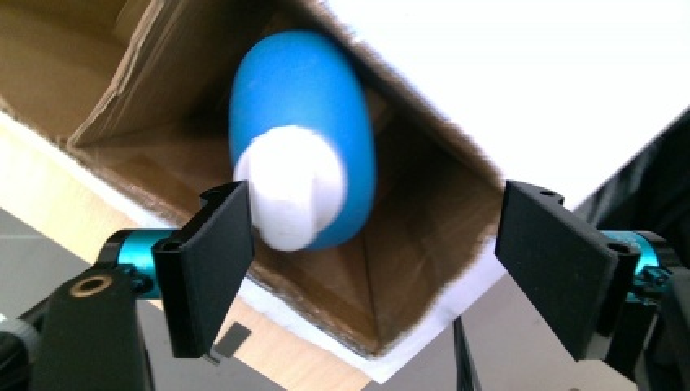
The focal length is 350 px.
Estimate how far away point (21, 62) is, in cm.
15.2
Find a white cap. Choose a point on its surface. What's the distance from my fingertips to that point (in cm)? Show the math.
Where the fingertips would meet: pixel (375, 218), depth ≈ 11.4 cm
White cap: pixel (303, 147), depth ≈ 9.8 cm
Forward = object depth − fingertip depth = 9.8 − 11.4 = -1.6 cm
Right of the fingertips ≈ -2.1 cm
Down from the fingertips ≈ -2.1 cm
Distance = √(forward² + right² + down²) = √((-1.6)² + (-2.1)² + (-2.1)²) = 3.4 cm
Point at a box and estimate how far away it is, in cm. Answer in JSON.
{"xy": [407, 228], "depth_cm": 21.9}
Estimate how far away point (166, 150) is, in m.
0.17
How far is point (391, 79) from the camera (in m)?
0.12
